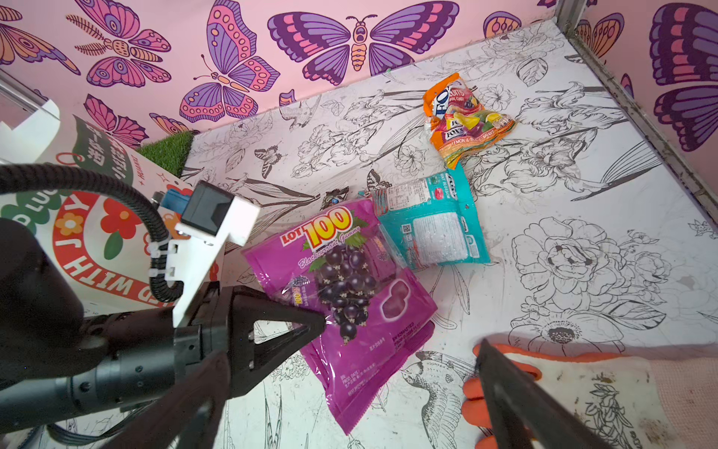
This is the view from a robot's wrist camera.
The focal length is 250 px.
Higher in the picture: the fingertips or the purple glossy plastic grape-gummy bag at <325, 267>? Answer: the purple glossy plastic grape-gummy bag at <325, 267>
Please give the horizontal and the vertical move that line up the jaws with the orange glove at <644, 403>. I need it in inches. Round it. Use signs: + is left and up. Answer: (-10, -5)
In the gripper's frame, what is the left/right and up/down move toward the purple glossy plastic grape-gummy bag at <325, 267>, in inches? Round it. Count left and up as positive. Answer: (1, -2)
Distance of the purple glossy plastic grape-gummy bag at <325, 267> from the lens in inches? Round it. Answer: 9
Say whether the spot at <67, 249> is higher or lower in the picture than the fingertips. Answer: higher
